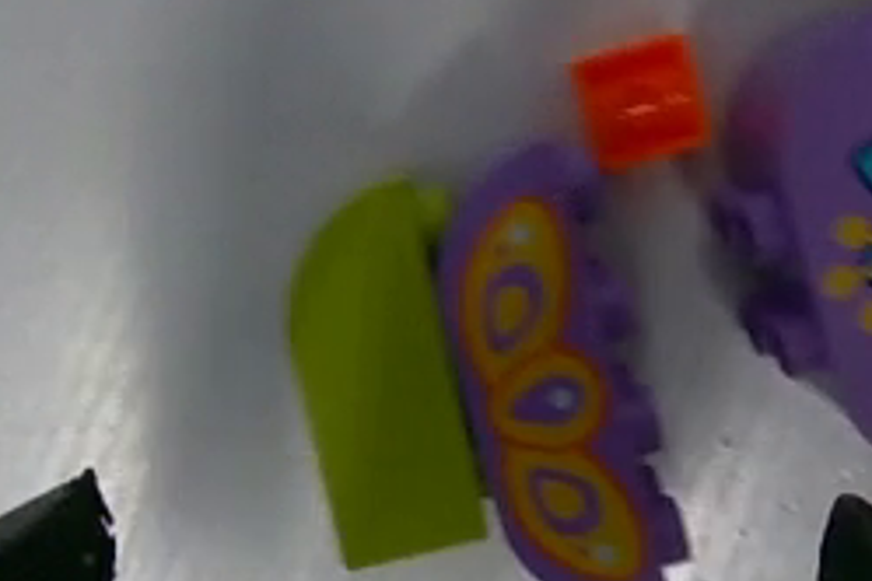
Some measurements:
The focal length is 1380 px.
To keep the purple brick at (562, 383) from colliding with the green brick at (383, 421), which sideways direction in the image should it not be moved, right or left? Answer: Left.
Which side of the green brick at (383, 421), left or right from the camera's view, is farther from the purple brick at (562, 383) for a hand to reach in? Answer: Left.
